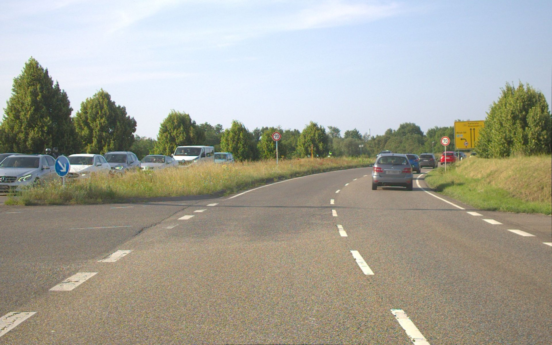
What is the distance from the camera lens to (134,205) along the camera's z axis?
27.1m

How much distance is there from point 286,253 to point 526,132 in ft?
156

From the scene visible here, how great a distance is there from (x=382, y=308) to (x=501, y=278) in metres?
3.20

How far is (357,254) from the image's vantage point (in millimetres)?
15220

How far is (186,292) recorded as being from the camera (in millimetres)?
10887

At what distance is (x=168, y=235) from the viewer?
59.3 feet

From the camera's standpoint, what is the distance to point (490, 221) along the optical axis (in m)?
23.1

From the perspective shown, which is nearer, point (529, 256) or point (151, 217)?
point (529, 256)

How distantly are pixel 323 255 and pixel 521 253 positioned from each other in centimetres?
335

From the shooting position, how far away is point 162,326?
8.71 metres

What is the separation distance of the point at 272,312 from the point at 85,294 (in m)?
2.32

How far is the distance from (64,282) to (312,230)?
8.69 meters

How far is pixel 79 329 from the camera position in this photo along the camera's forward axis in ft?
28.0

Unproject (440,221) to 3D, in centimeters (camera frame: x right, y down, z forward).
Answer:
(388, 121, 2299)

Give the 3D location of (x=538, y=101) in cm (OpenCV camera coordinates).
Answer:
(1635, -417, 6083)

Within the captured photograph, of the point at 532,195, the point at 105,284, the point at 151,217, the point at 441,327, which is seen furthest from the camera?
the point at 532,195

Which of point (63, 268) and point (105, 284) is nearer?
point (105, 284)

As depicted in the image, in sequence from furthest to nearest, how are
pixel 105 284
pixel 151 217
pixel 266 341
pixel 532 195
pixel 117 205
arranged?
pixel 532 195 > pixel 117 205 > pixel 151 217 > pixel 105 284 > pixel 266 341

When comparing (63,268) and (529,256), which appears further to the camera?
(529,256)

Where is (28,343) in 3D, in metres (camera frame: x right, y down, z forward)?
(-1.97, 1.40, 7.93)

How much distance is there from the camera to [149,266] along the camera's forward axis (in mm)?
13192

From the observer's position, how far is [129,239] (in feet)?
57.1

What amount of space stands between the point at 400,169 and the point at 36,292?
32.0 metres
